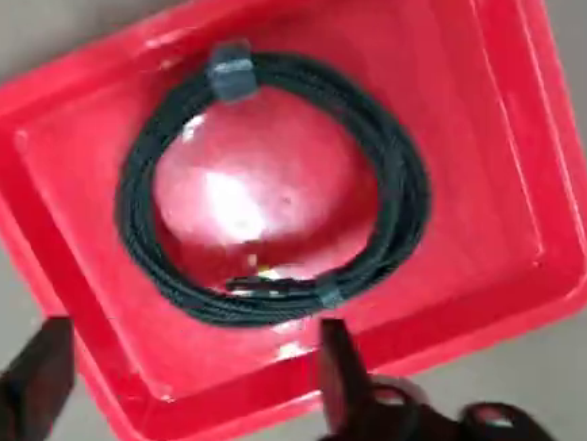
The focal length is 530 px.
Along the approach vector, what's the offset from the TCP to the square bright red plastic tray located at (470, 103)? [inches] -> About 7.0 in, forward only.
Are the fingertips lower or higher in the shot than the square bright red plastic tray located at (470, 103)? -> In the shot, the fingertips appear lower than the square bright red plastic tray located at (470, 103).
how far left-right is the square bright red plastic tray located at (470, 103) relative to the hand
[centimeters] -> It comes to 15.4 cm right.
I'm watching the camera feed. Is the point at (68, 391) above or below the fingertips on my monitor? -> In the photo, the point at (68, 391) is below the fingertips.
